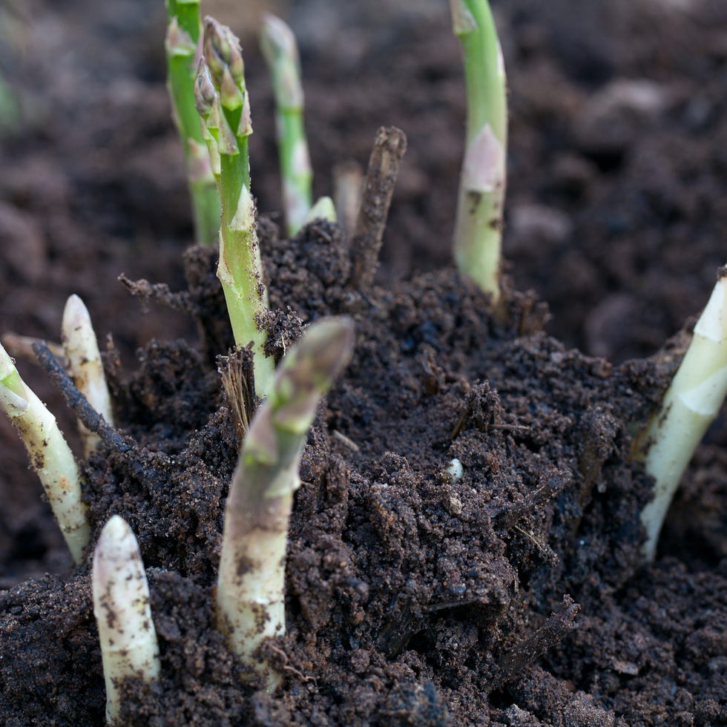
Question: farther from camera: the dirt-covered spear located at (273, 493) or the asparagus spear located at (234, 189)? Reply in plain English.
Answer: I'd go with the asparagus spear.

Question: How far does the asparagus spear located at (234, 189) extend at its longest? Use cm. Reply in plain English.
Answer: Somewhere around 11.4 centimetres.

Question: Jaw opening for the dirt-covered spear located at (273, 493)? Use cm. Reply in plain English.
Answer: 1.6 centimetres, roughly.

